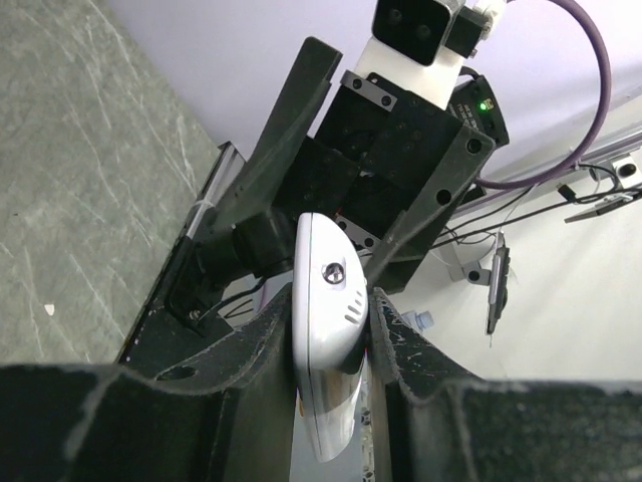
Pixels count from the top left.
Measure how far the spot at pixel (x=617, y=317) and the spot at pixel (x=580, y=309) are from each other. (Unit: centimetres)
Approx. 11.7 cm
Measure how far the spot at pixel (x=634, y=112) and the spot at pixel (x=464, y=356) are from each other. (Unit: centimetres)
Approx. 70.7 cm
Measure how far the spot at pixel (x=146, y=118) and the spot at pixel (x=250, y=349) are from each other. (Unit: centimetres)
Approx. 58.5 cm
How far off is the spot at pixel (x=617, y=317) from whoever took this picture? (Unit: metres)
Approx. 1.091 m
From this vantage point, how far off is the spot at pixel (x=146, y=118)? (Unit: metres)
Approx. 0.600 m
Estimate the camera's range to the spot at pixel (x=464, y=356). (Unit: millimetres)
Approx. 1153 mm
